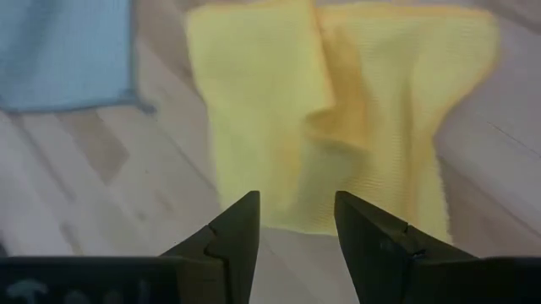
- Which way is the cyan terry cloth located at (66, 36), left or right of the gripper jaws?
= left
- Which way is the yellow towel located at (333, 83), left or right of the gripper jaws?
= right
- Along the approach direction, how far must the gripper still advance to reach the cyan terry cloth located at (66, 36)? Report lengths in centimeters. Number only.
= 22.1
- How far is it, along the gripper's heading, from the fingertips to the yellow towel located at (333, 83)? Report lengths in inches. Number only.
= 2.7
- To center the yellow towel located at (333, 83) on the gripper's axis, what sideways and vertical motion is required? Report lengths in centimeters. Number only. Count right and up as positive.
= [2.5, 3.8]
